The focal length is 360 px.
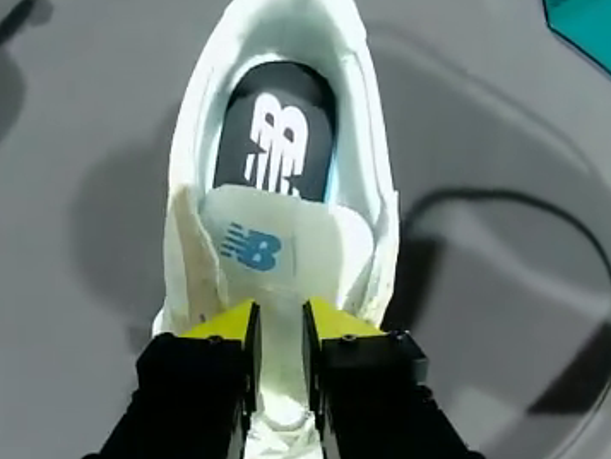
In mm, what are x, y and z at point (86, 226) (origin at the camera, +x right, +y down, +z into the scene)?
(-134, 3, 194)

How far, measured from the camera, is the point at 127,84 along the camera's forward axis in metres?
0.198

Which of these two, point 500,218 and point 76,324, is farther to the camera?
point 500,218

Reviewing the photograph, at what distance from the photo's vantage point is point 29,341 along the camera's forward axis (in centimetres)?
18.6

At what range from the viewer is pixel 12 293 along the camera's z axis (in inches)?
7.22

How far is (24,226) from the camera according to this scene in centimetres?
18.5

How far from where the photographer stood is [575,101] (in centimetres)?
27.0

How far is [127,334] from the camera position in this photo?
200mm

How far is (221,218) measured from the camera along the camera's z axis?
13.1cm

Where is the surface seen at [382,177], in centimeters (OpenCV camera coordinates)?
(3.0, -2.0, 13.7)

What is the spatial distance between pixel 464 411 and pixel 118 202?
0.292 metres

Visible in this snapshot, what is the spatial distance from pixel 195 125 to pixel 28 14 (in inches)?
8.37

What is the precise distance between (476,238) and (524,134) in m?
0.101

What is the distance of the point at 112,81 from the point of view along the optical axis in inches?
7.69

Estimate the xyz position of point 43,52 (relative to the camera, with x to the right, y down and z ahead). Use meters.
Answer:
(-0.185, -0.118, 0.184)

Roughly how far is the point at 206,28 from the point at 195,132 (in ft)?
0.416

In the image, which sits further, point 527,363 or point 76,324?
point 527,363

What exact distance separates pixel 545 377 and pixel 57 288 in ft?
1.296

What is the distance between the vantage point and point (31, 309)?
0.186 meters

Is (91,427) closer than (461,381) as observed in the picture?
Yes

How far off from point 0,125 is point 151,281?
15.6 centimetres
